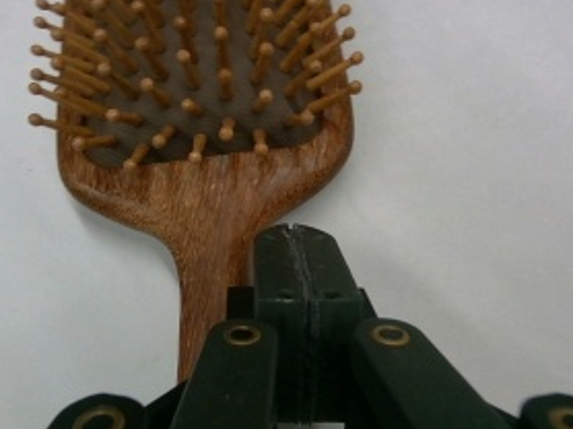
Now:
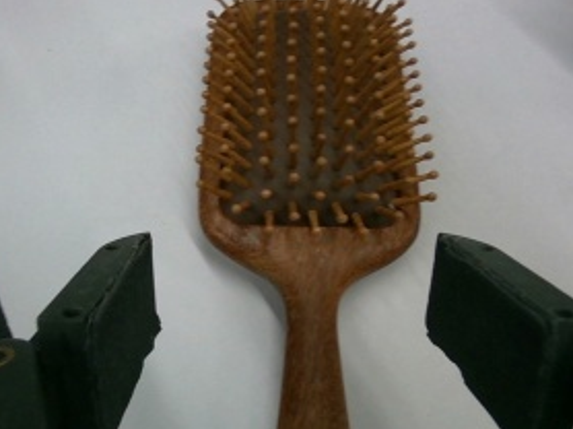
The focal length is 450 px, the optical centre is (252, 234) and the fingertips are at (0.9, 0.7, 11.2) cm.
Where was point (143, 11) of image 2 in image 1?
out of view
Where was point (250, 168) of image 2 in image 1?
[109, 91]
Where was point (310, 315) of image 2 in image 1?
[207, 275]
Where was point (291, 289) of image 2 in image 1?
[181, 245]
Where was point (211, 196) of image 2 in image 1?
[69, 139]
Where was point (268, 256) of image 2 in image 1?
[148, 205]
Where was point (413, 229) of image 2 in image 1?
[344, 140]
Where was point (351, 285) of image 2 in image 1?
[266, 226]
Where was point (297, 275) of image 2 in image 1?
[187, 224]
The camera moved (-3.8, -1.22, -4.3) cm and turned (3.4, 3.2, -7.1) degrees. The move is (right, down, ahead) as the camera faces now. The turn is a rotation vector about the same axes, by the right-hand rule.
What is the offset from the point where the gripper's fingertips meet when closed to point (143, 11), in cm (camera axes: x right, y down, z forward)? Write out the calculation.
Match in image 1: out of view, so can't triangulate
Depth ≈ 22.3 cm
Right of the camera ≈ -5.5 cm
Down from the camera ≈ -11.2 cm
From the fingertips = (right, down, depth) - fingertips = (-5.5, -11.2, 22.3) - (0.9, 0.7, 11.2) = (-6.4, -11.9, 11.1) cm
Would closing now pinch that exact spot? no
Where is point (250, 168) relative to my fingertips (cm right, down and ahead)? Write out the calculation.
Match in image 1: (109, 91)
Lens distortion: small
Without the rotation = (109, 91) rotated by (-3.4, -3.2, 7.1) degrees = (101, 100)
Disparity in x = 101 - 250 = -149 px
Pixels from centre = 101 - 252 = -151 px
Depth = (focal length × move right - pixels from centre × move ahead) / disparity = (450 × (-3.8) - (-151) × (-4.3)) / (-149) = (-1710 - 649.3) / (-149) = -2359.3 / (-149) = 15.8 cm
Right of the camera = (x - centre x) × depth / focal length = (250 - 252) × 15.8 / 450 = -0.1 cm
Down from the camera = (y - centre y) × depth / focal length = (168 - 234) × 15.8 / 450 = -2.3 cm
From the fingertips = (right, down, depth) - fingertips = (-0.1, -2.3, 15.8) - (0.9, 0.7, 11.2) = (-1.0, -3.0, 4.6) cm
Would closing now pinch that exact spot? no
